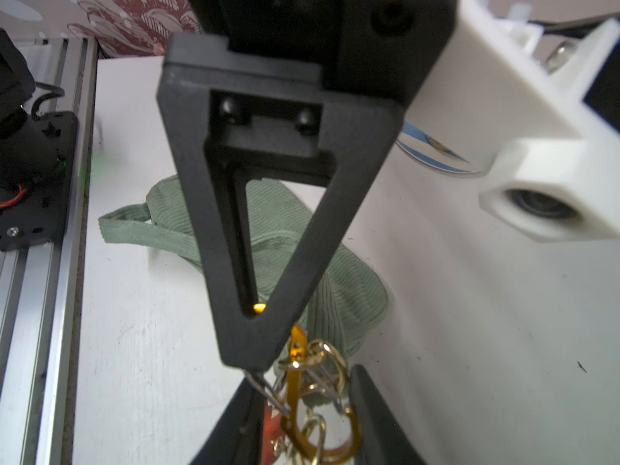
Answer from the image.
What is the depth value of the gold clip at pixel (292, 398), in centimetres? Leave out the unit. 8.1
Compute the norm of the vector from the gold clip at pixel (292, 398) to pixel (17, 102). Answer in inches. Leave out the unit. 14.0
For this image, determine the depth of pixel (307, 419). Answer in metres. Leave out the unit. 0.087
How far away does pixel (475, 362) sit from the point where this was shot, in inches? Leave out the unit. 10.4
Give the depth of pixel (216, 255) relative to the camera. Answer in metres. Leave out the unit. 0.072
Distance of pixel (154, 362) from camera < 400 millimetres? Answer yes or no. yes
